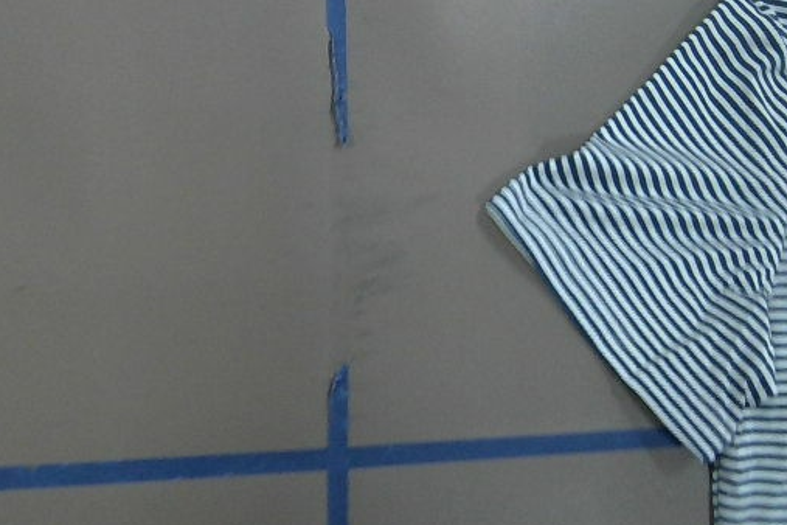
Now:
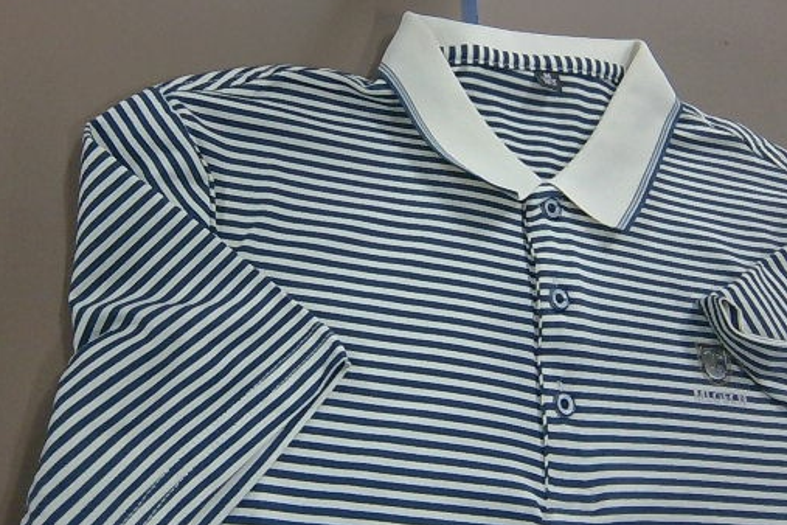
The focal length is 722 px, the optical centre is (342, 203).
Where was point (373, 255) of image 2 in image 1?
out of view
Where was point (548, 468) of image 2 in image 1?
out of view
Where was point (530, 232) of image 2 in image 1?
out of view
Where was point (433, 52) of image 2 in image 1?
out of view
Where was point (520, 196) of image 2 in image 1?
out of view
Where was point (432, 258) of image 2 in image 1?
out of view
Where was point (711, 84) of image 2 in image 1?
out of view
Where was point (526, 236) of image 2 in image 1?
out of view
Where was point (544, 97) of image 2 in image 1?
out of view
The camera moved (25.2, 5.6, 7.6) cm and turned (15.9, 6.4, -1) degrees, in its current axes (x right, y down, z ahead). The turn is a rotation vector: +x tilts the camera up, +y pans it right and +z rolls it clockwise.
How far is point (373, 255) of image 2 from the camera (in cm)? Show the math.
In image 1: out of view, so can't triangulate
Depth ~ 34.7 cm
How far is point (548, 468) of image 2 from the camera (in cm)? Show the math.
In image 1: out of view, so can't triangulate
Depth ~ 32.6 cm
